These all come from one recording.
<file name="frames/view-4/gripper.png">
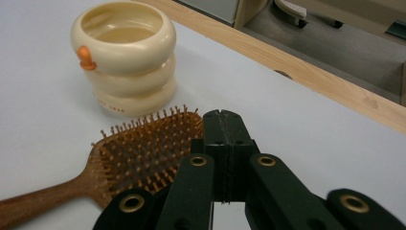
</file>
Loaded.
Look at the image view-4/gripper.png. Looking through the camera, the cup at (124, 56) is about 18 cm away.
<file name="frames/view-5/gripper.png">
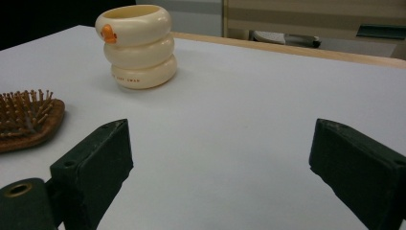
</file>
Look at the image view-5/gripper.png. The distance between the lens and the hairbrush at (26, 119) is 23 cm.
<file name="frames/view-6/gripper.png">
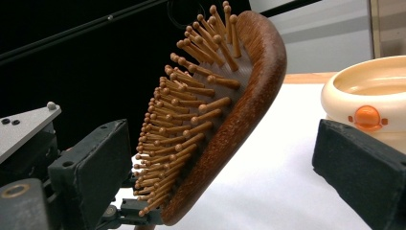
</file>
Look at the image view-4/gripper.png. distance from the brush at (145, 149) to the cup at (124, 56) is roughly 8 cm
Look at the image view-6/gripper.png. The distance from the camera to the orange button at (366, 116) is 17 cm.
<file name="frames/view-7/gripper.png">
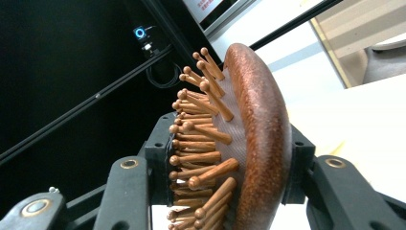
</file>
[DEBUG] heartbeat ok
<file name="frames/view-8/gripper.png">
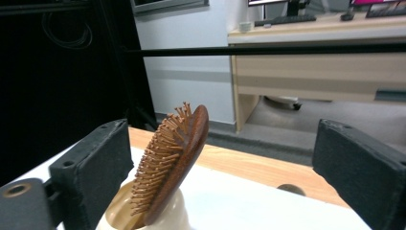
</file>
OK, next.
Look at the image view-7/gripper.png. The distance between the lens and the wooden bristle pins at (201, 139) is 9 cm.
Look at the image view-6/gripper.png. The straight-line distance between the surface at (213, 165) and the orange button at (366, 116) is 15 cm.
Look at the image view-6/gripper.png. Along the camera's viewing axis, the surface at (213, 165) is 9 cm out.
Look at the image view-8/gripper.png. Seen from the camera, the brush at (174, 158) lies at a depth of 17 cm.
